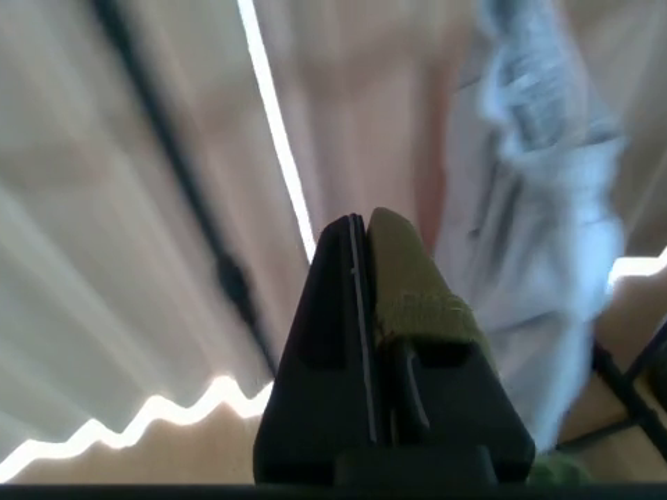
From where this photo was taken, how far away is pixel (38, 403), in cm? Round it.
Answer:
91 centimeters
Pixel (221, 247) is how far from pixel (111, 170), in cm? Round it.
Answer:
21 centimeters
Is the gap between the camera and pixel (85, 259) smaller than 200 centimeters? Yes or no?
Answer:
Yes
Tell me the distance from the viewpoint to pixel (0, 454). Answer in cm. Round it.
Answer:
103 centimeters
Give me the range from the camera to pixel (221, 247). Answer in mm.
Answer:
723 millimeters
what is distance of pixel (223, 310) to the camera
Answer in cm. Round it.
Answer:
84 centimeters
